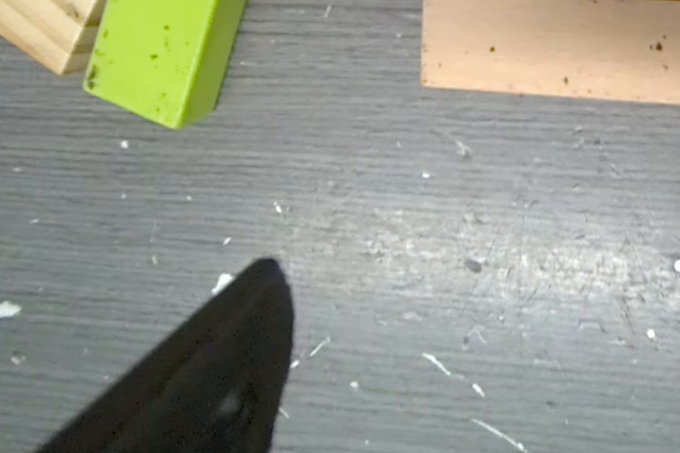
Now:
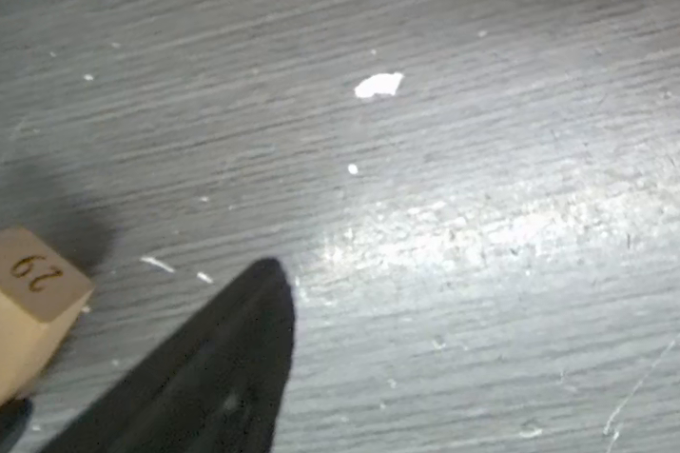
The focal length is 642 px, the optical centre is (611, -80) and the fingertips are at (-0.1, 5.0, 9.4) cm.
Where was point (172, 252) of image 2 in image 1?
[454, 357]
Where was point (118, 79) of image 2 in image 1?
[453, 185]
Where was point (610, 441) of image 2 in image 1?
out of view
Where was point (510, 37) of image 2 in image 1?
out of view
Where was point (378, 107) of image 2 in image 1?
out of view
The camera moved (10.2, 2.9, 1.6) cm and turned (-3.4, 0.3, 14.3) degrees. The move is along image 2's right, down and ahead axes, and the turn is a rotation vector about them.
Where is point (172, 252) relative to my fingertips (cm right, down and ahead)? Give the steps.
Match in image 1: (454, 357)
Lens distortion: small
With the camera's turn undone = (454, 357) rotated by (3.4, -0.3, -14.3) degrees = (561, 328)
Shift in x = 561 - 172 = 389 px
Pixels from centre = 561 - 611 = -50 px
Depth = (focal length * move right - pixels from centre * move ahead) / shift = (642 * 10.2 - (-50) * 1.6) / 389 = (6548.4 - (-80)) / 389 = 6628.4 / 389 = 17.0 cm
Right of the camera ~ -11.6 cm
Down from the camera ~ 8.3 cm
From the fingertips = (right, down, depth) - fingertips = (-11.6, 8.3, 17.0) - (-0.1, 5.0, 9.4) = (-11.5, 3.3, 7.6) cm
Between the fingers? no
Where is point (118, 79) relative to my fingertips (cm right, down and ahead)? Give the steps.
Match in image 1: (453, 185)
Lens distortion: small
With the camera's turn undone = (453, 185) rotated by (3.4, -0.3, -14.3) degrees = (517, 172)
Shift in x = 517 - 118 = 399 px
Pixels from centre = 517 - 611 = -94 px
Depth = (focal length * move right - pixels from centre * move ahead) / shift = (642 * 10.2 - (-94) * 1.6) / 399 = (6548.4 - (-150.4)) / 399 = 6698.8 / 399 = 16.8 cm
Right of the camera ~ -12.9 cm
Down from the camera ~ 3.9 cm
From the fingertips = (right, down, depth) - fingertips = (-12.9, 3.9, 16.8) - (-0.1, 5.0, 9.4) = (-12.8, -1.1, 7.4) cm
Between the fingers? no
